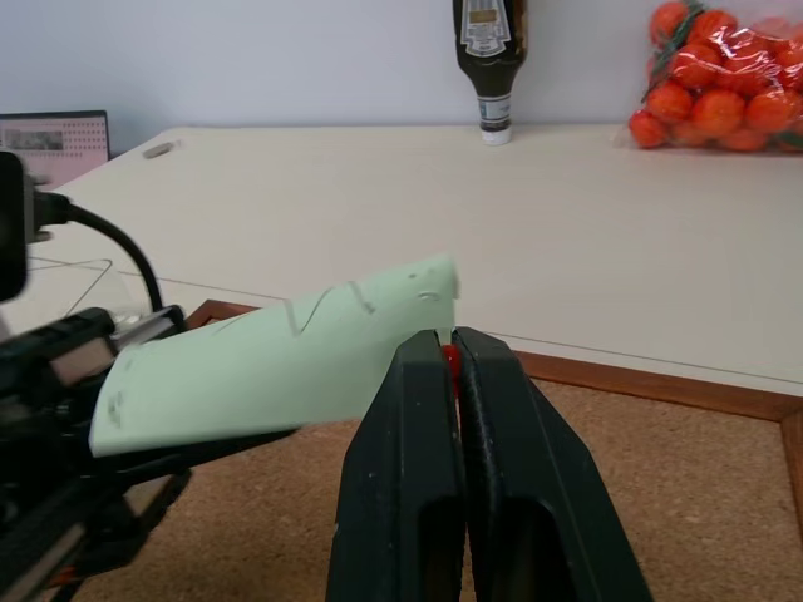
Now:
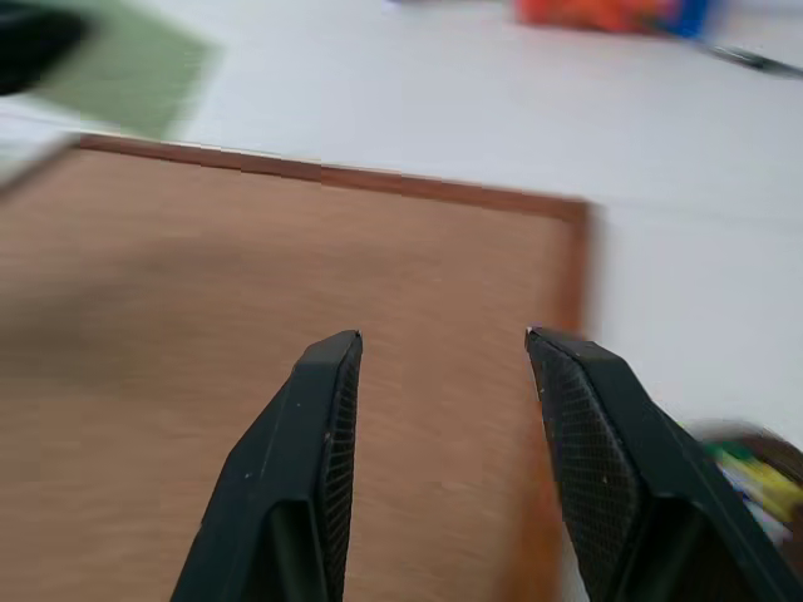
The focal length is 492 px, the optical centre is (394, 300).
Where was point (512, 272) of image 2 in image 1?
[732, 507]
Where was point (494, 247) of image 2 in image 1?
[696, 464]
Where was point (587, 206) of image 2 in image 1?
out of view
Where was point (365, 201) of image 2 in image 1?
hidden
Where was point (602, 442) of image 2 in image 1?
on the gripper
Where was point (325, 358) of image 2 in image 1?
on the gripper
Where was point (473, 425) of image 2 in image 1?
out of view
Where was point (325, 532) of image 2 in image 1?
on the gripper
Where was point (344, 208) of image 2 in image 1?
hidden
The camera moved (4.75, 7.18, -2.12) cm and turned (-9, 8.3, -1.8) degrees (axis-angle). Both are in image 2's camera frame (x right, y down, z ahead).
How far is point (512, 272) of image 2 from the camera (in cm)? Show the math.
Match in image 1: (732, 507)
Lens distortion: small
With the camera's turn undone = (732, 507) rotated by (9, -8.3, 1.8) degrees = (618, 417)
Parallax in y = 417 − 272 = 145 px
Pixels from centre = 417 − 300 = 117 px
Depth = (focal length × move down − pixels from centre × move ahead) / parallax = (492 × 7.18 − 117 × (-2.12)) / 145 = (3532.56 − (-248.04)) / 145 = 3780.6 / 145 = 26.1 cm
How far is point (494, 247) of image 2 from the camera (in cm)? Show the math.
Match in image 1: (696, 464)
Lens distortion: small
With the camera's turn undone = (696, 464) rotated by (9, -8.3, 1.8) degrees = (593, 381)
Parallax in y = 381 − 247 = 134 px
Pixels from centre = 381 − 300 = 81 px
Depth = (focal length × move down − pixels from centre × move ahead) / parallax = (492 × 7.18 − 81 × (-2.12)) / 134 = (3532.56 − (-171.72)) / 134 = 3704.28 / 134 = 27.6 cm
